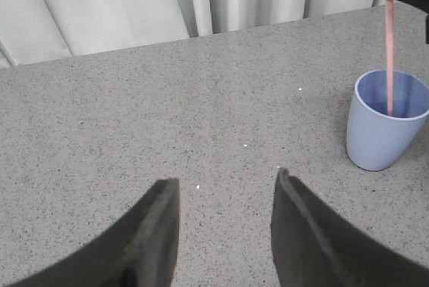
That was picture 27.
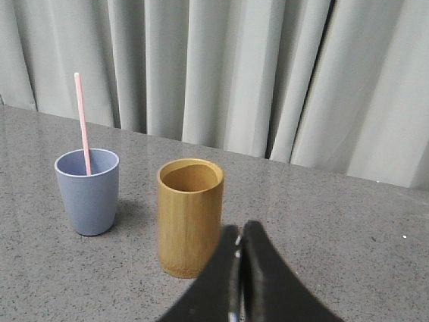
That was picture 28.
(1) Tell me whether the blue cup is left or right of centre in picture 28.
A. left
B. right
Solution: A
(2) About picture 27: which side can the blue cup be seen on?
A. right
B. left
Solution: A
